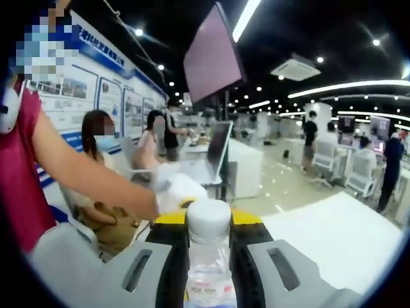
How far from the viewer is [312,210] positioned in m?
0.48

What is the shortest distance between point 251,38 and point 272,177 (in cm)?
308.0

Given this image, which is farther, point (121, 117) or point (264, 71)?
point (264, 71)

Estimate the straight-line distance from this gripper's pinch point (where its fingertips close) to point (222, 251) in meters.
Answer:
0.33

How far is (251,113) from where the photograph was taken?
16.746 ft

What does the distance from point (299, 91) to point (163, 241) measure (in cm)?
542.9

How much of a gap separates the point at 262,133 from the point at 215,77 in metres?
5.32

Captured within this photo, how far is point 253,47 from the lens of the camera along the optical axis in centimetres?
208.7

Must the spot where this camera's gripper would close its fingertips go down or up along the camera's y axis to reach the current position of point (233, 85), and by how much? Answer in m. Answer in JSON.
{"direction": "up", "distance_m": 0.274}

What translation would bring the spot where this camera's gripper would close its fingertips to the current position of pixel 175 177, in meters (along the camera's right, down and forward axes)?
(-0.058, -0.019, 0.062)

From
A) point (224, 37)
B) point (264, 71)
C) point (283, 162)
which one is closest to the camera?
point (224, 37)

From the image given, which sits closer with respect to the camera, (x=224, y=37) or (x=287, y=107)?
(x=224, y=37)

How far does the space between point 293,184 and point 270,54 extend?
2.89 meters

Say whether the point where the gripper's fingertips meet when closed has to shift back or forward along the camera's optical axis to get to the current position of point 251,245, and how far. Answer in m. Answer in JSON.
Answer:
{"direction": "back", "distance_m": 0.067}

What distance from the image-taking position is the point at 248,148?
7.053 ft

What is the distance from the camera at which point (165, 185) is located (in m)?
0.18

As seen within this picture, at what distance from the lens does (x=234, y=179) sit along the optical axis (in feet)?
6.40

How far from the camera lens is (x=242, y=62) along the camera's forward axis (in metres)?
0.34

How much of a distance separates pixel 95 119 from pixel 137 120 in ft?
8.45

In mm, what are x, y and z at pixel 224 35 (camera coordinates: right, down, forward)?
(57, -380, 325)

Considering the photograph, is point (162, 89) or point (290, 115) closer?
point (162, 89)

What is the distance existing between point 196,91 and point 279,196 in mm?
2201

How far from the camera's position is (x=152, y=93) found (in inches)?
141.60

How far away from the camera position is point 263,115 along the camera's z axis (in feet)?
16.84

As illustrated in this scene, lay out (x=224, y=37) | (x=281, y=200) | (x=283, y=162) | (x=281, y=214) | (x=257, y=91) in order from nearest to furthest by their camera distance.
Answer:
(x=224, y=37) < (x=281, y=214) < (x=281, y=200) < (x=283, y=162) < (x=257, y=91)

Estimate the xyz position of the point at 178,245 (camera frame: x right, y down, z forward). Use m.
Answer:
(-0.016, 0.051, 0.061)

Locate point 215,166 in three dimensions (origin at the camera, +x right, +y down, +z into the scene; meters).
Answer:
(0.033, 0.065, 0.584)
